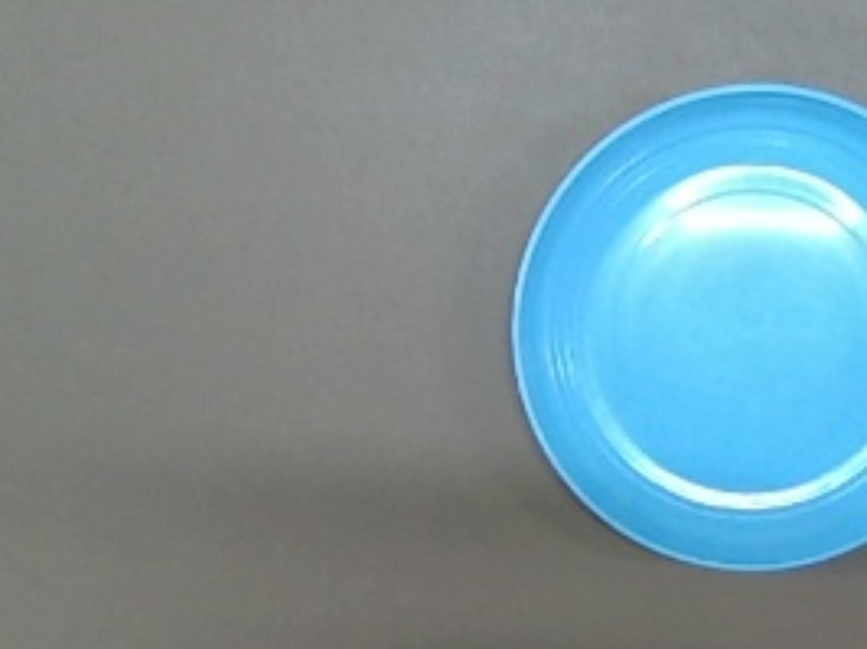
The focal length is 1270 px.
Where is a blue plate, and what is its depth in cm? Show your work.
Position in the image: (757, 308)
Endpoints: (754, 86), (754, 569)
Apparent size = 569 − 86 = 483 px
Physical size ≈ 19.8 cm
Distance = focal length × physical size ÷ apparent size = 1270 × 19.8 ÷ 483 = 52.1 cm
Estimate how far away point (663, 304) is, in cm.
53.2
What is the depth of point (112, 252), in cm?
53.5
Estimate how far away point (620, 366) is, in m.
0.54
